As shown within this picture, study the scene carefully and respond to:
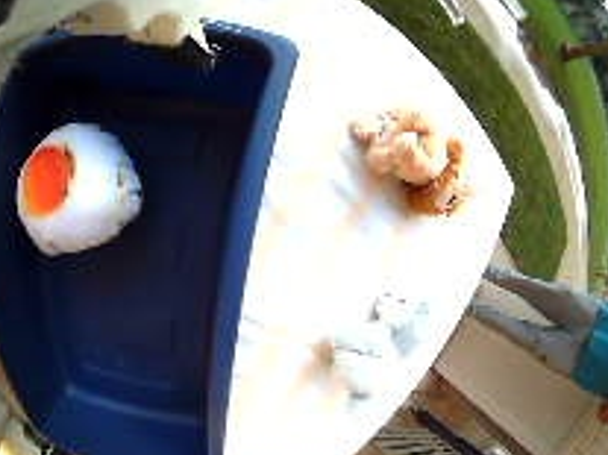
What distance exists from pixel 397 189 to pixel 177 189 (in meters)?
0.230

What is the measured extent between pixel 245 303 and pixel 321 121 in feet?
0.654

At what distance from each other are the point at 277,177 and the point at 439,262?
0.246 meters

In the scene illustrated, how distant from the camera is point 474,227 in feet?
0.959

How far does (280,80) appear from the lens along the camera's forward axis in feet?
0.343

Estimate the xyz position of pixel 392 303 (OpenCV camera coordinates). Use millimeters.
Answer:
(104, 89, 240)

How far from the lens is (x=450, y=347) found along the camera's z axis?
53.37 inches

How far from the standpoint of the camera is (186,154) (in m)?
0.177

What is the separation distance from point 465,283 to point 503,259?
187.2 centimetres

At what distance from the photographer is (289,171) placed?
20.9 centimetres

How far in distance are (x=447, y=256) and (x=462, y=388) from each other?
161.1 centimetres

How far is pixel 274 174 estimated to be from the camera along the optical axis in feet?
0.674

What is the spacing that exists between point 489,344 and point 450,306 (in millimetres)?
1507

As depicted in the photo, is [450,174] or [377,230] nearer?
[450,174]

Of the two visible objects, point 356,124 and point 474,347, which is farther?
point 474,347

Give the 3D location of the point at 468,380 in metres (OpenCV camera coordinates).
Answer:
(1.160, 1.047, 1.077)

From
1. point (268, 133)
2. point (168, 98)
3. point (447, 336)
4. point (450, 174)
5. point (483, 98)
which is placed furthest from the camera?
point (483, 98)

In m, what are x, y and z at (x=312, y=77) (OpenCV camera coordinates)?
(0.009, -0.155, 0.203)

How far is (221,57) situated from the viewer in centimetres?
11.2

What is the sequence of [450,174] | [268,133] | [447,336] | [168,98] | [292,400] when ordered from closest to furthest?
[268,133] < [168,98] < [450,174] < [292,400] < [447,336]

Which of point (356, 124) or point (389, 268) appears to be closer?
point (356, 124)

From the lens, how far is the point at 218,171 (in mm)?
186

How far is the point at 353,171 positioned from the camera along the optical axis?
22.6cm
